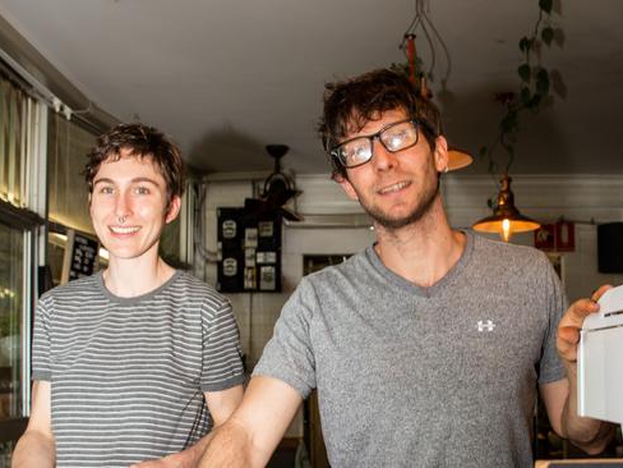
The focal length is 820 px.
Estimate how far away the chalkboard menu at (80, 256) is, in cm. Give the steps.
Opposite edges: (71, 229), (62, 284)
Physical size ≈ 32.5 cm
Size in pixels = sqrt((71 - 62)^2 + (284 - 229)^2) = 56 px
Distance = focal length * physical size / size in pixels = 820 * 32.5 / 56 = 475.9 cm
